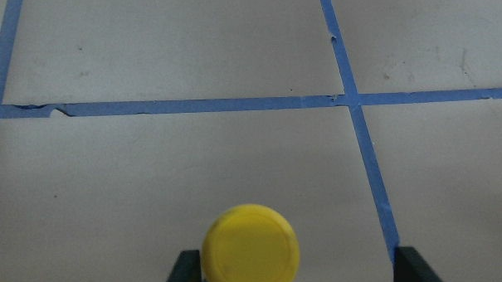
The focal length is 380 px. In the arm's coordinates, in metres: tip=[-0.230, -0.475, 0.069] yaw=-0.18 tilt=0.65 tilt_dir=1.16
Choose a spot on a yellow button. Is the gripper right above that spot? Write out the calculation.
Yellow button: at (250, 254)
Going straight down, the gripper lands at: (296, 266)
Error right in the picture ≈ -0.021 m
Error up in the picture ≈ 0.002 m
Picture right, in the arm's axes = (cos(yaw), sin(yaw)) = (cos(-0.18), sin(-0.18)) = (0.984, -0.179)
Picture up, in the arm's axes = (-sin(yaw), cos(yaw)) = (0.179, 0.984)
Move = error right * picture right + error up * picture up = -0.021 * (0.984, -0.179) + 0.002 * (0.179, 0.984) = (-0.020, 0.006) m
Goal = tip + move = (-0.230, -0.475) + (-0.020, 0.006) = (-0.250, -0.469) m
Length of the move = sqrt((-0.020)^2 + 0.006^2) = 0.021 m
Lined up (within 0.02 m)? 0.021 >= 0.02, so no
